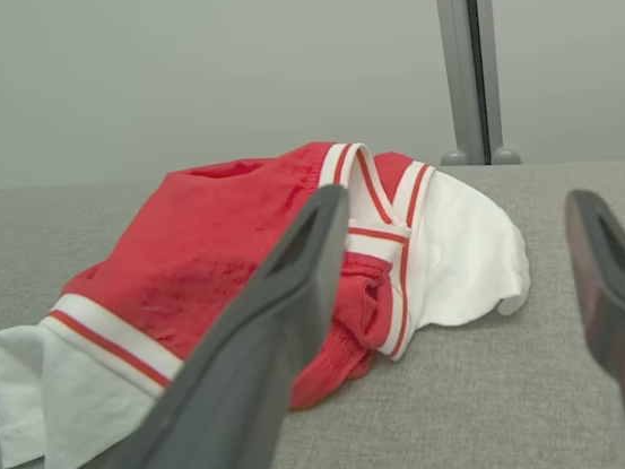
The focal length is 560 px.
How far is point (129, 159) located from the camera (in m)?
0.942

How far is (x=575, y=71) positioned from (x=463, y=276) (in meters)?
0.446

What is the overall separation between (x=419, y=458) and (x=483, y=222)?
13.4cm

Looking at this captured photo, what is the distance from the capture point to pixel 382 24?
0.656 meters

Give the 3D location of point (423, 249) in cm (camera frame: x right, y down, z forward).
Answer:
(5.7, 0.8, 28.9)

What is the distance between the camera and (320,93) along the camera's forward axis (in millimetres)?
745

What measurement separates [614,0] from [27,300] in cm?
59.6

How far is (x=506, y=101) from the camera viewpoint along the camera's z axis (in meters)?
0.650

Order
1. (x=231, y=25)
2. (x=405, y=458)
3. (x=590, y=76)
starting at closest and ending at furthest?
(x=405, y=458), (x=590, y=76), (x=231, y=25)

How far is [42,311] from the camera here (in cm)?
38.2

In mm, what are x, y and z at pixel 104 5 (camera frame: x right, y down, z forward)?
(-274, -310, 798)

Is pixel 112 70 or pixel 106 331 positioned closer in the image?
pixel 106 331

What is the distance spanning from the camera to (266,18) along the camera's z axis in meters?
0.714

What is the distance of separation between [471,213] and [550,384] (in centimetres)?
11.4

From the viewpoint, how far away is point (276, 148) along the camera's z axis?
2.687ft

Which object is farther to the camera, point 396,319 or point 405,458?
point 396,319

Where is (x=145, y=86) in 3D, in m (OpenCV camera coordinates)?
(-0.233, -0.214, 0.850)

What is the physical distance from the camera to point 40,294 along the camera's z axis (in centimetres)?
40.0

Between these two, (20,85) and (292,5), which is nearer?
(292,5)

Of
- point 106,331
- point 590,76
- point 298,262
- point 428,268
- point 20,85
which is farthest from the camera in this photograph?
point 20,85

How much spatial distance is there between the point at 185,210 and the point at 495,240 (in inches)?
6.05

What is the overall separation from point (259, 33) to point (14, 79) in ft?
1.396

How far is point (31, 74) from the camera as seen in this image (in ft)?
3.008
